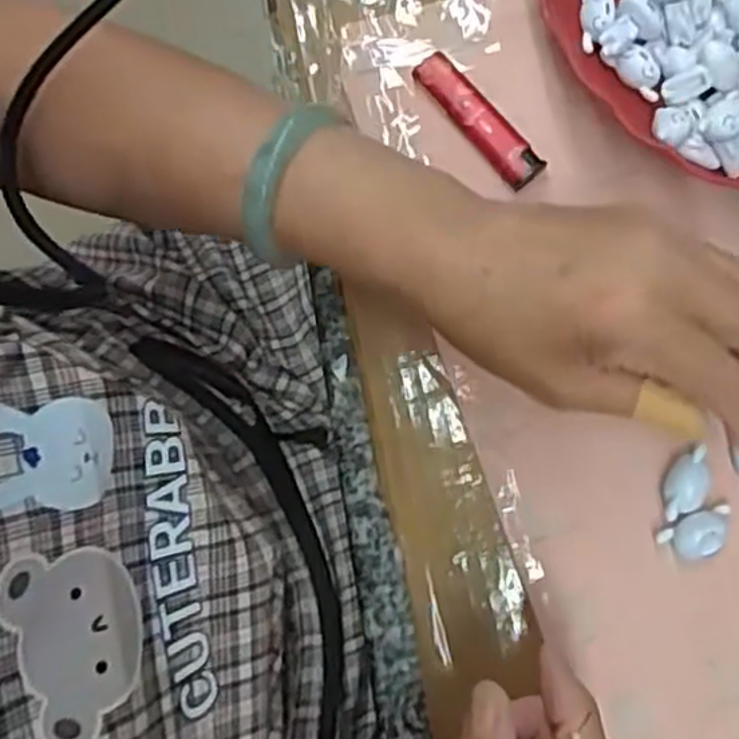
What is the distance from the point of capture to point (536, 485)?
35.0 centimetres

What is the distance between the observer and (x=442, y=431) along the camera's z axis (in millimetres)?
359

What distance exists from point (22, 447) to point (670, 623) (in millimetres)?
247

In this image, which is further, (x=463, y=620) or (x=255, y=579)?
(x=463, y=620)

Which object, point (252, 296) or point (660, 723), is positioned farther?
point (252, 296)

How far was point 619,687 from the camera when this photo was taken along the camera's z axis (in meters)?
0.34

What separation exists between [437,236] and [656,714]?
21.0 centimetres

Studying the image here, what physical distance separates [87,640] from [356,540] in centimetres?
12.7

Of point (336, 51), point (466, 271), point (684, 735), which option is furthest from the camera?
point (336, 51)

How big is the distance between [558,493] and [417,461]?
0.06 metres

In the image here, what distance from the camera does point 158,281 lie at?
450 mm

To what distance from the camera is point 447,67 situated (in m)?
0.37

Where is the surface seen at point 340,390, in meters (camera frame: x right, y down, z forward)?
(-0.008, 0.006, 0.375)

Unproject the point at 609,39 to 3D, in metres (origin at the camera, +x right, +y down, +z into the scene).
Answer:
(0.110, -0.151, 0.342)

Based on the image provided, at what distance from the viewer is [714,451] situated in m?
0.34

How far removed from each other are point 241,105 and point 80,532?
158 millimetres

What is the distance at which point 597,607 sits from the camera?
345mm

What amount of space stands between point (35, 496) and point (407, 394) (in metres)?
0.15

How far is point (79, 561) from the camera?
10.52 inches

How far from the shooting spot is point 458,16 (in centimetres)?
38.0

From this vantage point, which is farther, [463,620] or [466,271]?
[463,620]

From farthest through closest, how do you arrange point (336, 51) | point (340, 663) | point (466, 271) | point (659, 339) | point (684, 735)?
point (340, 663) > point (336, 51) > point (684, 735) > point (466, 271) > point (659, 339)

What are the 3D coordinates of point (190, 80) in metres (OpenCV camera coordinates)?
(-0.067, -0.114, 0.325)
